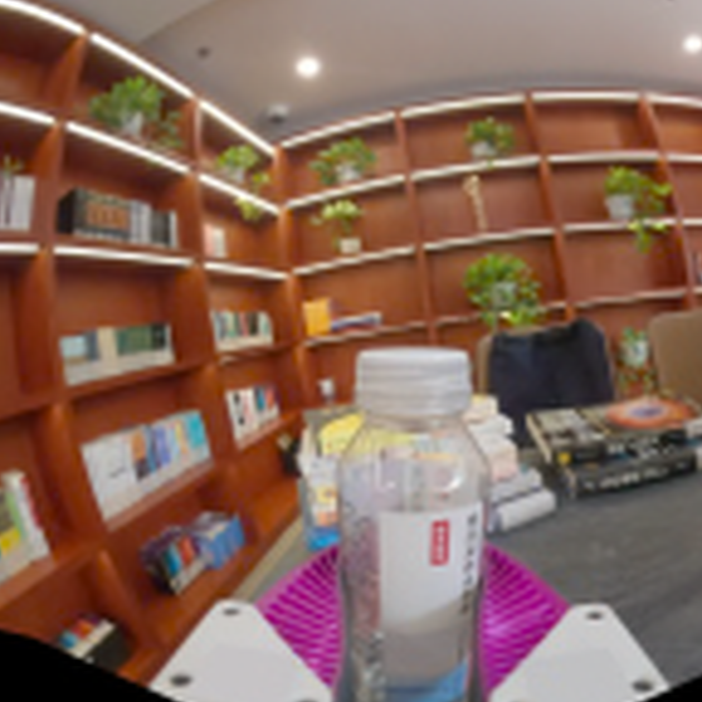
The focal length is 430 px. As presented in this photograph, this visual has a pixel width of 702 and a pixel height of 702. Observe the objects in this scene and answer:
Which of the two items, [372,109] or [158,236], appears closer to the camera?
[158,236]

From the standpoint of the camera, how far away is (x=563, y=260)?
210.1cm

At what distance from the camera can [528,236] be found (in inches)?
87.14

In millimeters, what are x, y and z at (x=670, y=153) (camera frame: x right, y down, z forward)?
(1891, -1275, 1844)

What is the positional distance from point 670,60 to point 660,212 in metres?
1.064

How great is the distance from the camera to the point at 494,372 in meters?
1.052

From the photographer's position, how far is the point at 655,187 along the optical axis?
1.832 meters

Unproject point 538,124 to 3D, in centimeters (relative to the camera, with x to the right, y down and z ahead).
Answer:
(111.1, -144.6, 219.9)

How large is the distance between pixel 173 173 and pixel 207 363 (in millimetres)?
899

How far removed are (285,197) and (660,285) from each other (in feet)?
8.036

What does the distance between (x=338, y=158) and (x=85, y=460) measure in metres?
2.105

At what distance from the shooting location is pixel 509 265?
7.070ft

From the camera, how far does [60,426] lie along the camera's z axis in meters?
1.047

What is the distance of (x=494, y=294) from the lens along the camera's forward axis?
2192mm

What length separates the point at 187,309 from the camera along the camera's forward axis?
1856 millimetres

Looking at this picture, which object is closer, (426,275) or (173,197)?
(173,197)

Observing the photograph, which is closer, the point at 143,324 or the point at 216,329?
the point at 143,324

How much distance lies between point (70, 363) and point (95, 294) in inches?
15.11

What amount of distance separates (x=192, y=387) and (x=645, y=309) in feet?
8.332

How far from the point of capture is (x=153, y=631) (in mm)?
1086

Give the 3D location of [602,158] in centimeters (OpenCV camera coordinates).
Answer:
(143.0, -117.8, 200.9)
